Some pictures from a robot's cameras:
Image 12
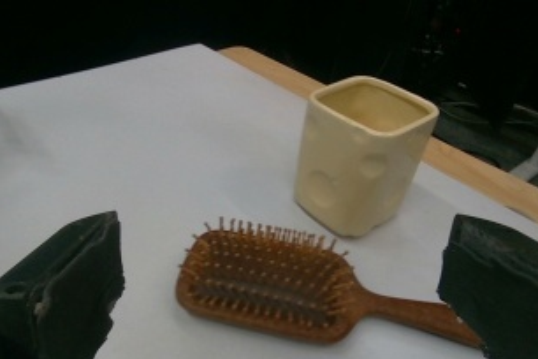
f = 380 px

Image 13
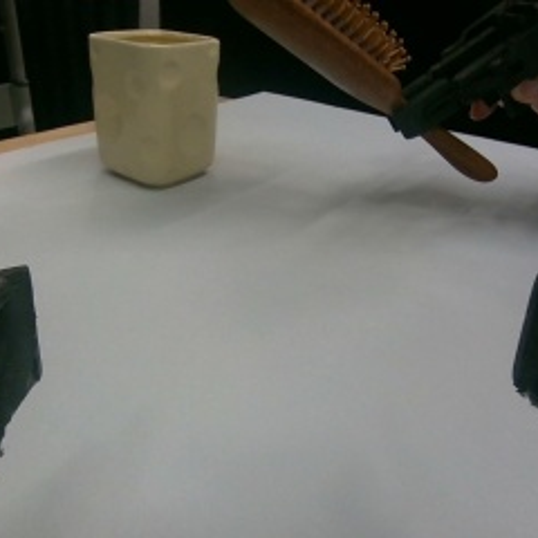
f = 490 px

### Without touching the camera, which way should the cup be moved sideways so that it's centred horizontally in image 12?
Left.

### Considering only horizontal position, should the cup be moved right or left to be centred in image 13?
Right.

